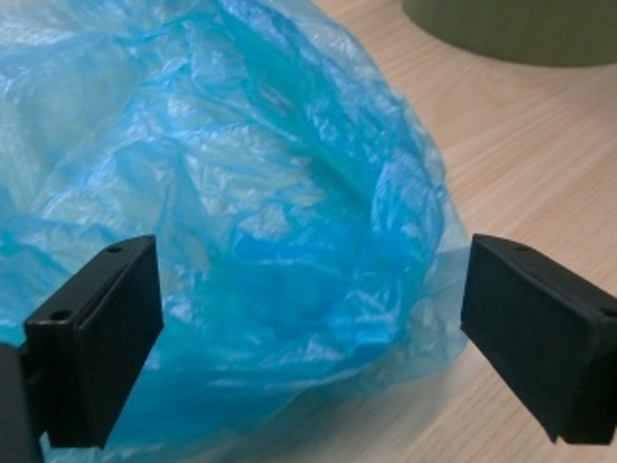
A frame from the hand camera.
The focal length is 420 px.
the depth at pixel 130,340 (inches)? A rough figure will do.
around 3 in

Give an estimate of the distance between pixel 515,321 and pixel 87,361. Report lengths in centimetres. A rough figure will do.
around 8 cm

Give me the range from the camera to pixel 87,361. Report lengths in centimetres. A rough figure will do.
around 6 cm

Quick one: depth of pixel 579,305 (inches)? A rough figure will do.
around 3 in

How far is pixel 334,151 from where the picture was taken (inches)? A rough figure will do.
around 7 in

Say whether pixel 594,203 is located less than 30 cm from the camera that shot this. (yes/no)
yes

